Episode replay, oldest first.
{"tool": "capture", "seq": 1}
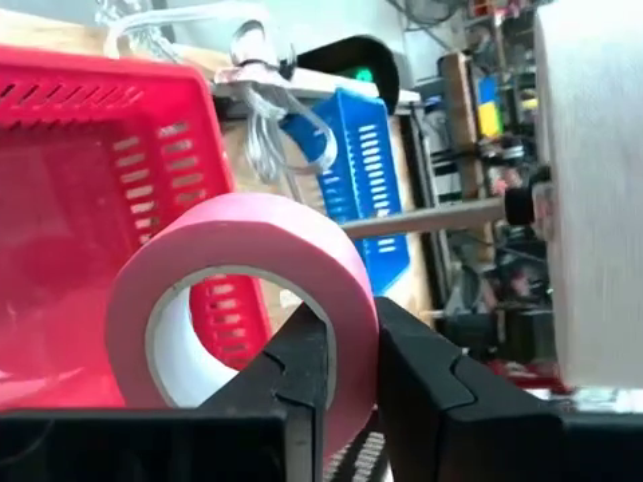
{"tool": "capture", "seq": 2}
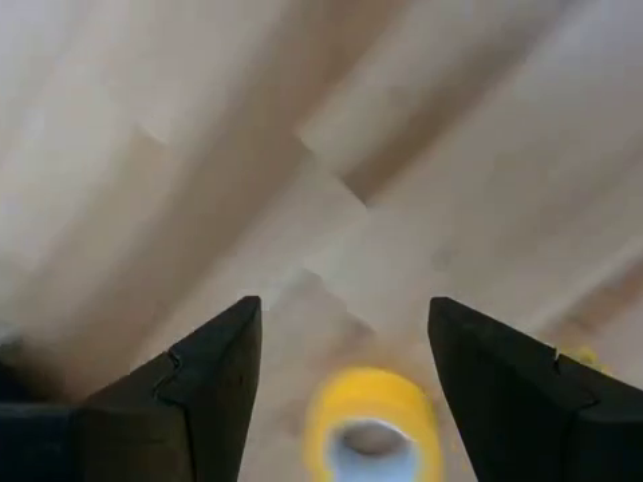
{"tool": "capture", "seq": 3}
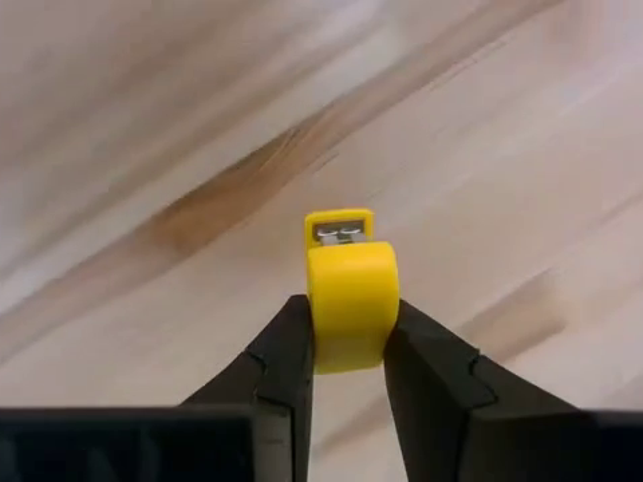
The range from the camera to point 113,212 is 11.3 cm.
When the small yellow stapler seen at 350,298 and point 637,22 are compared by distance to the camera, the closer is the small yellow stapler seen at 350,298.
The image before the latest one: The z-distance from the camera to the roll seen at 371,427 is 19.8 cm.
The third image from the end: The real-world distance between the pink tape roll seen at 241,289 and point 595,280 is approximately 12.9 cm.
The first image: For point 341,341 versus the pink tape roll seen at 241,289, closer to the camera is point 341,341.
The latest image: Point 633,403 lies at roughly 21.0 cm from the camera.
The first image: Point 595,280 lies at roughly 13.0 cm from the camera.
